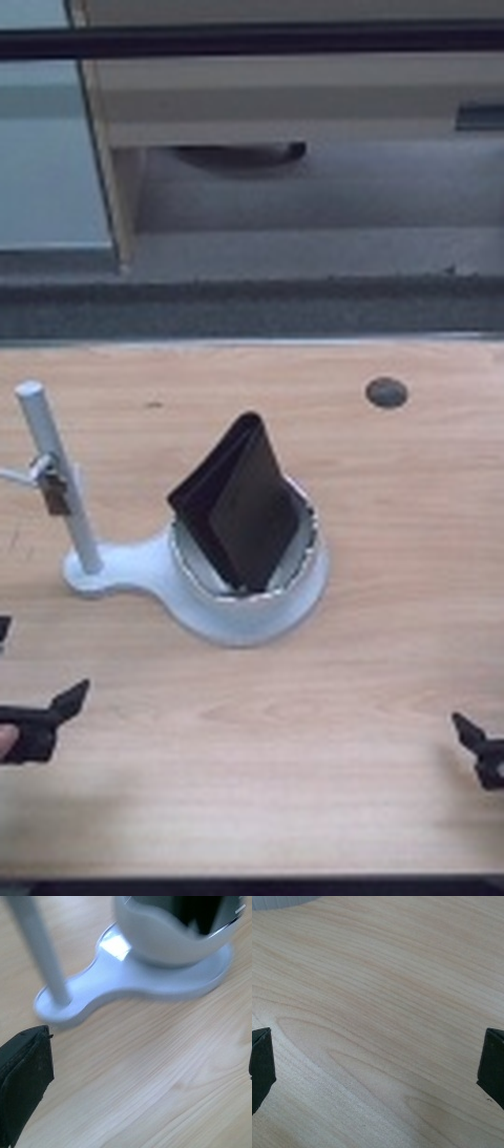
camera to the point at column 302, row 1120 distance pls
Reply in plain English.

The range from the camera to the point at column 302, row 1120 is 10.8 cm.

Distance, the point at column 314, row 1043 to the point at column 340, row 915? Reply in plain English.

The distance separating the point at column 314, row 1043 and the point at column 340, row 915 is roughly 13.3 cm.

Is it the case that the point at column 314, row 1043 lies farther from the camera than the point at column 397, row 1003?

No

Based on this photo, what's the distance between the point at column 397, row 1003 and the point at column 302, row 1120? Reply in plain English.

Straight-line distance, the point at column 397, row 1003 to the point at column 302, row 1120: 9.2 cm.

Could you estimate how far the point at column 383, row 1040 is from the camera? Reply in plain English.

In this image, the depth of the point at column 383, row 1040 is roughly 13.9 cm.

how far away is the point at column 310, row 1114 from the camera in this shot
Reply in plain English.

The distance from the camera to the point at column 310, row 1114 is 10.9 cm.

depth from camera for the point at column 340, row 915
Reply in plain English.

As far as I can tell, the point at column 340, row 915 is 20.6 cm from the camera.

